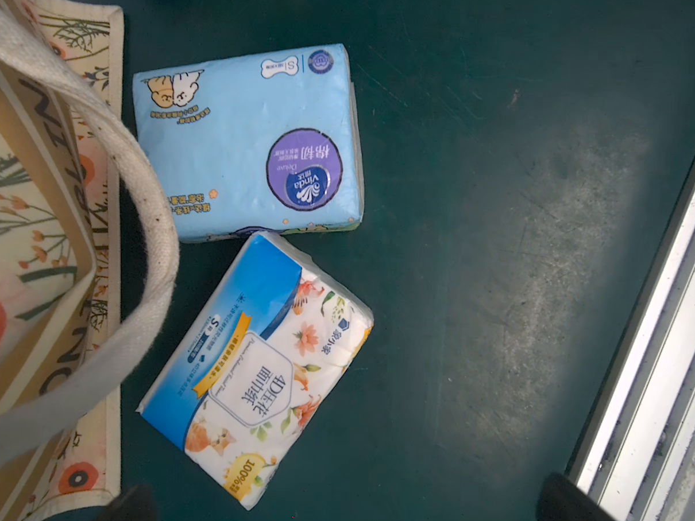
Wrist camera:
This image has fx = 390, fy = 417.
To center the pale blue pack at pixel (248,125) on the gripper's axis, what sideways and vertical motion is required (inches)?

2.3 left, 1.9 up

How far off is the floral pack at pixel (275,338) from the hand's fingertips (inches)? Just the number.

5.0

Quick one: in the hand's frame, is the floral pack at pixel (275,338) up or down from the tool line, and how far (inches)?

1.8 down

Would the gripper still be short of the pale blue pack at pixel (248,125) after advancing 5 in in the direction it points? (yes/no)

yes

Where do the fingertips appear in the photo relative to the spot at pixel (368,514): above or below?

above

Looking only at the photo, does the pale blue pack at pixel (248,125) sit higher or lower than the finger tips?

higher

